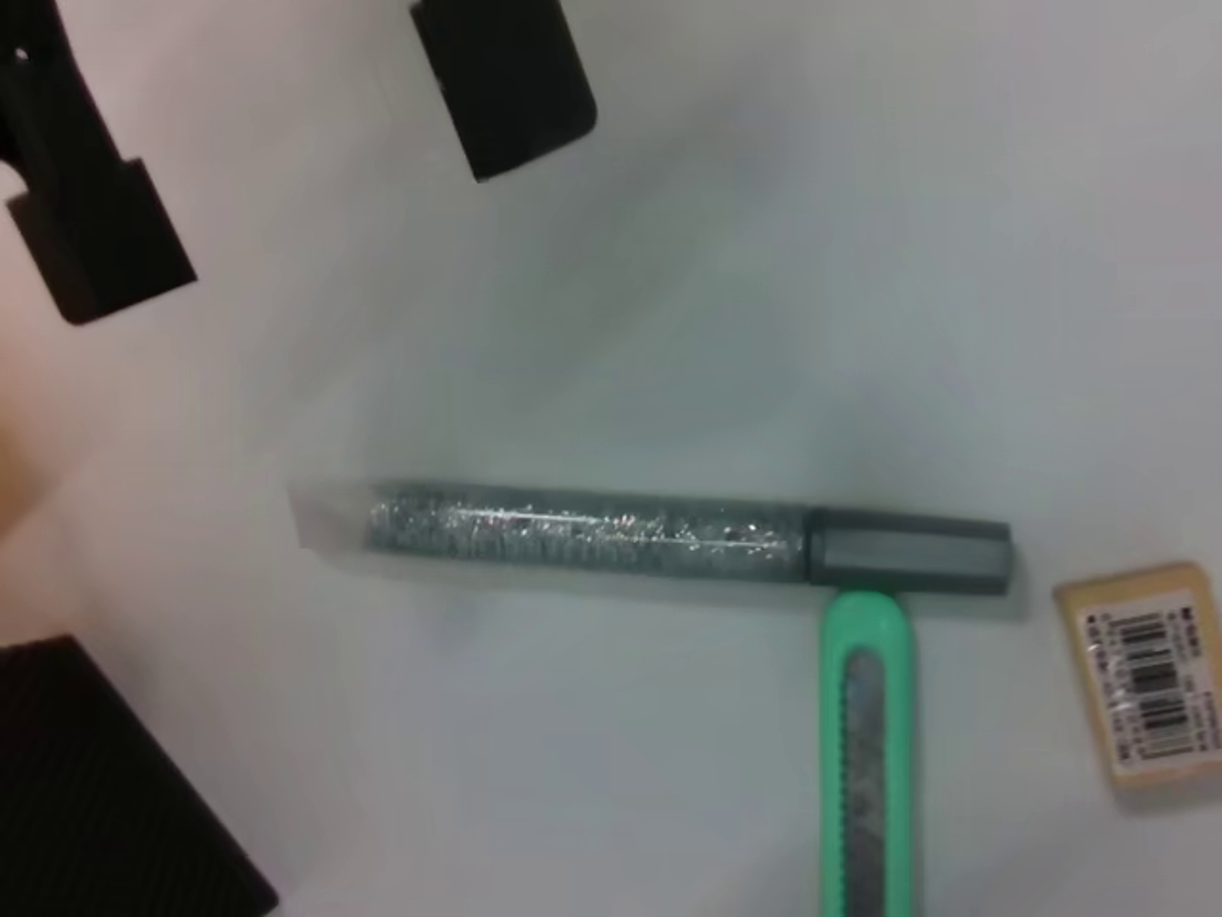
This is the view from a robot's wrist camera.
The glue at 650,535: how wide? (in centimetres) 1.4
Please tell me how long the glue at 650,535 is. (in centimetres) 13.5
